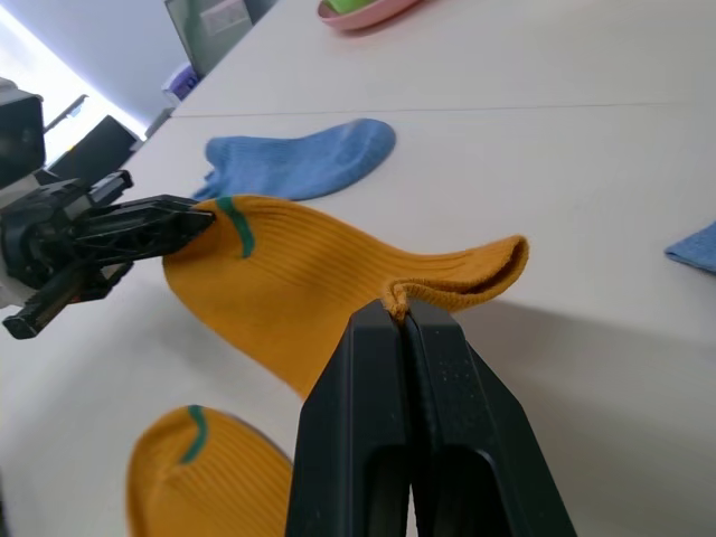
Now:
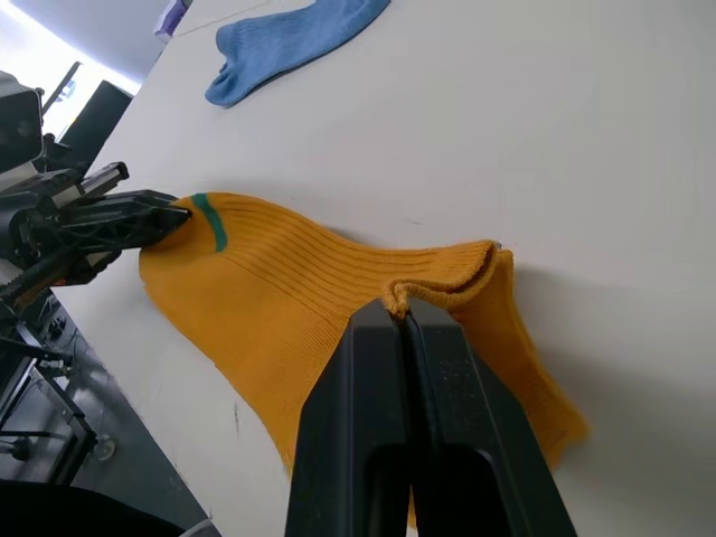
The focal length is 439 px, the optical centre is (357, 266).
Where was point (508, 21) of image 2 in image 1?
[493, 237]
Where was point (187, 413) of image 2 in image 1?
out of view
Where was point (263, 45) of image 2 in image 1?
[250, 169]
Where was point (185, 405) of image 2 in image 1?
out of view
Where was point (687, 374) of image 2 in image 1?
out of view
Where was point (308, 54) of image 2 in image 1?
[292, 193]
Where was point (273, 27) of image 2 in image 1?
[263, 153]
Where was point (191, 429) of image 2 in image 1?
out of view
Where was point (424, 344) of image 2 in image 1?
on the gripper
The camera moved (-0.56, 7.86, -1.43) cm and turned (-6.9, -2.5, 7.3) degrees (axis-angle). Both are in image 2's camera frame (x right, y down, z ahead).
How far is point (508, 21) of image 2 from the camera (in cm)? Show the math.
Same point in image 1: (493, 237)
Lens distortion: small
Corrected for the turn = (493, 237) rotated by (6.9, 2.5, -7.3) degrees = (509, 164)
Disparity in y = 164 − 21 = 143 px
Pixels from centre = 164 − 266 = -102 px
Depth = (focal length × move down − pixels from centre × move ahead) ÷ disparity = (439 × 7.86 − (-102) × (-1.43)) ÷ 143 = (3450.54 − 145.86) ÷ 143 = 3304.68 ÷ 143 = 23.1 cm
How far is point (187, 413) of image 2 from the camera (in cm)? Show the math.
Same point in image 1: out of view, so can't triangulate
Depth ≈ 24.5 cm
